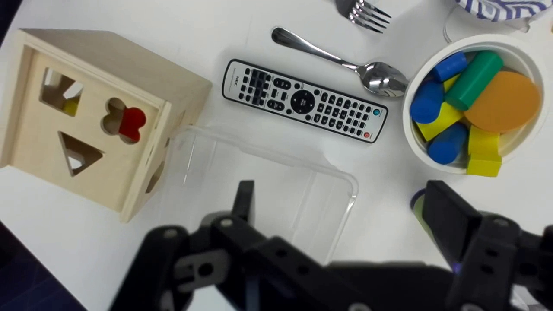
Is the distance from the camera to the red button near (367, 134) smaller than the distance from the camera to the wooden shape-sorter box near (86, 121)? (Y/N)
N
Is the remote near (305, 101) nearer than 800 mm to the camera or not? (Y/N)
Y
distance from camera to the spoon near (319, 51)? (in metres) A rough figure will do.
0.38 m
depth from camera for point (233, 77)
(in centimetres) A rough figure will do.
37 cm
